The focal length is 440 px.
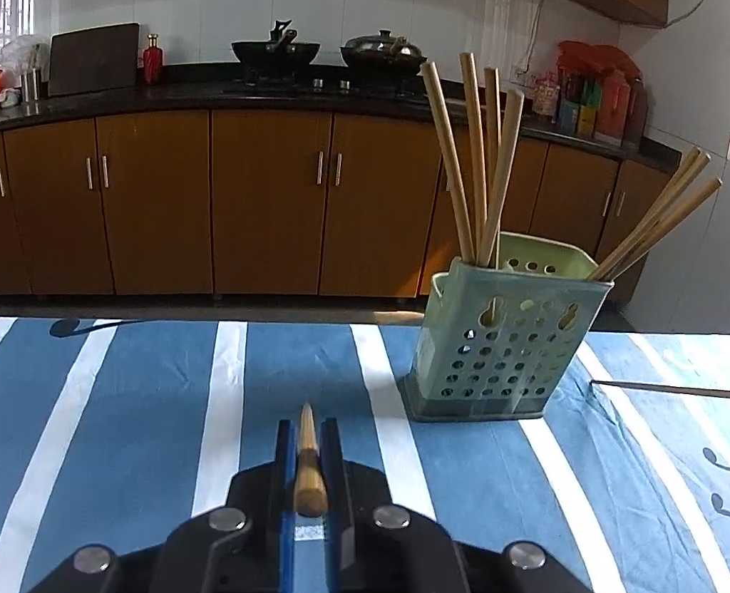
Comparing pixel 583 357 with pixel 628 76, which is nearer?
pixel 583 357

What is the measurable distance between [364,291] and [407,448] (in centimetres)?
131.9

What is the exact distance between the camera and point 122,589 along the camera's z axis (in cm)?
5.2

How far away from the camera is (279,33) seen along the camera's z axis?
125.1 centimetres

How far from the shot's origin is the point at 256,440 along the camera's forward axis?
29.9 cm

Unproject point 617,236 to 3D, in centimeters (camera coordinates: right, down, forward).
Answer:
(111.7, -27.5, 169.2)

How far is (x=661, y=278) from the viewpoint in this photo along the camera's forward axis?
5.597 feet

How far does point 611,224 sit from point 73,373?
1.914 metres

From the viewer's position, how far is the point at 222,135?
1231mm

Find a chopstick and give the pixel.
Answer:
[308,468]

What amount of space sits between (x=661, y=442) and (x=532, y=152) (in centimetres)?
131.0

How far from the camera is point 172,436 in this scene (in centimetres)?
28.6

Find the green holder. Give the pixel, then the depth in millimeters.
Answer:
(502, 340), 307 millimeters

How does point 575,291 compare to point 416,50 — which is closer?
point 575,291

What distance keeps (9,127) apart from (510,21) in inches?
82.81

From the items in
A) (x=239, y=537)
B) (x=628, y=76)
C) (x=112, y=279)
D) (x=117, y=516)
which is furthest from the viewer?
(x=628, y=76)

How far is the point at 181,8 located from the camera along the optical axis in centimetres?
141.9

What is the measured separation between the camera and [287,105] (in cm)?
122.7

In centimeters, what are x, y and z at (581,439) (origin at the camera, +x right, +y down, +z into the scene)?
(19.8, 12.3, 34.5)
